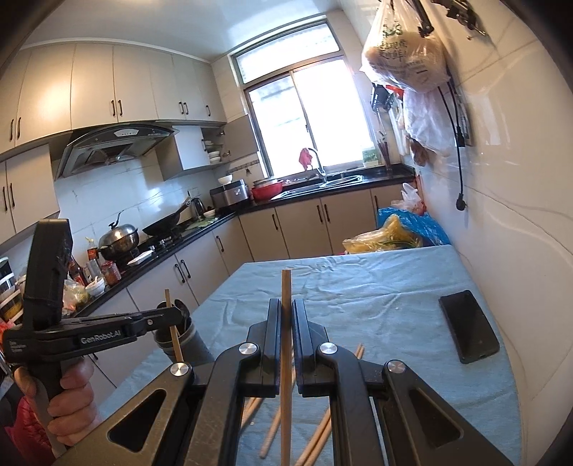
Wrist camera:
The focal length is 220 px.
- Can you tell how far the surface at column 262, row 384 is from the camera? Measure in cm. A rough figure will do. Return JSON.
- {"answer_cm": 7}
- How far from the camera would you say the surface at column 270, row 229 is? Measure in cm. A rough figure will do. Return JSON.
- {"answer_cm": 180}
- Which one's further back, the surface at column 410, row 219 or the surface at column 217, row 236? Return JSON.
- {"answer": "surface at column 217, row 236"}
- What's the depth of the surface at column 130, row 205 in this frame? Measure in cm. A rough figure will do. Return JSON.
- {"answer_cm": 141}
